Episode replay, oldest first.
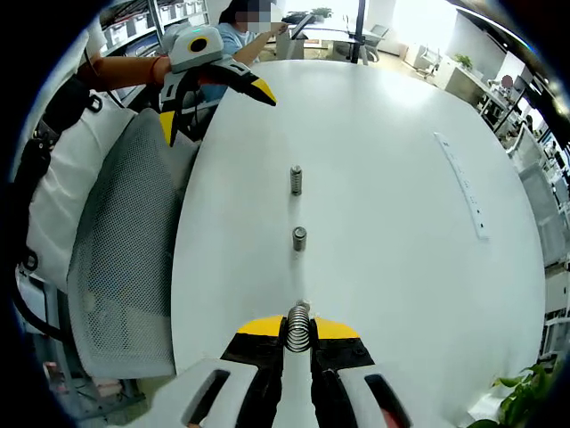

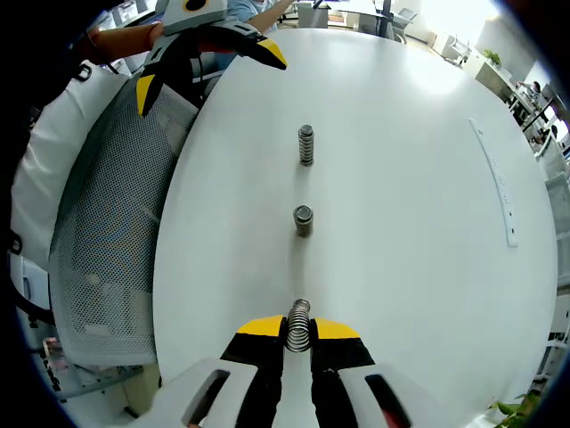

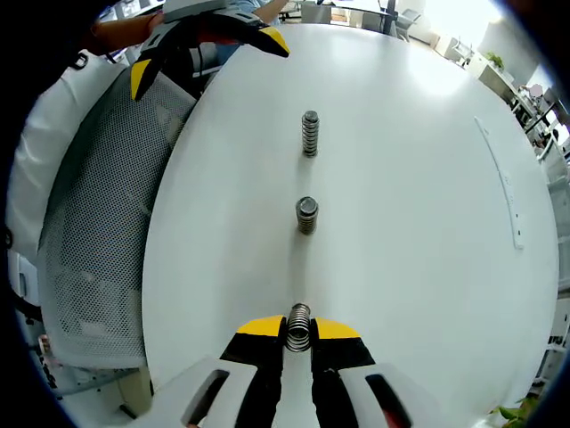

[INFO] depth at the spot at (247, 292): 17 cm
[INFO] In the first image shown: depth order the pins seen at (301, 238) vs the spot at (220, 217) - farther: the spot at (220, 217)
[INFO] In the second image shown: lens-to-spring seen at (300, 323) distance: 10 cm
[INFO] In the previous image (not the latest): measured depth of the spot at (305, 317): 11 cm
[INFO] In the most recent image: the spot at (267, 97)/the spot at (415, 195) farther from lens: the spot at (267, 97)
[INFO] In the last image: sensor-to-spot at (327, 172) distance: 19 cm
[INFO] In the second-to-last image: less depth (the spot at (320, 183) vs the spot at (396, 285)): the spot at (396, 285)
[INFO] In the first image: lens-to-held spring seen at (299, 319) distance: 10 cm
